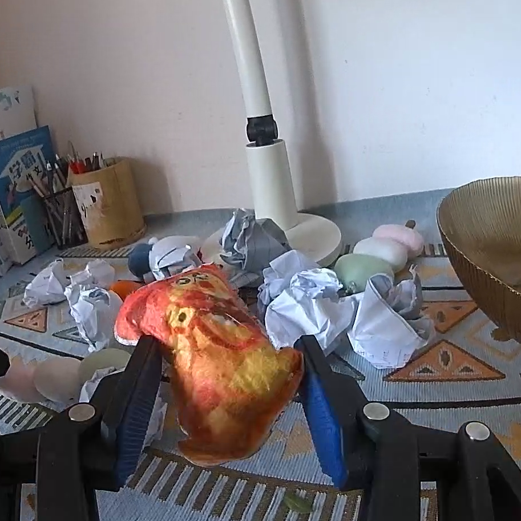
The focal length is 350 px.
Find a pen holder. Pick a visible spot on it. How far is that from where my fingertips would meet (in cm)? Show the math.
Where the fingertips would meet: pixel (227, 346), depth ≈ 12.9 cm
Pen holder: pixel (106, 196), depth ≈ 46.0 cm
Forward = object depth − fingertip depth = 46.0 − 12.9 = 33.1 cm
Right of the fingertips ≈ -16.1 cm
Down from the fingertips ≈ -10.9 cm
Distance = √(forward² + right² + down²) = √(33.1² + (-16.1)² + (-10.9)²) = 38.4 cm
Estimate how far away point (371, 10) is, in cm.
31.1
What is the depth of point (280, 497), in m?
0.141
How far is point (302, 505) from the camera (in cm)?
13.4
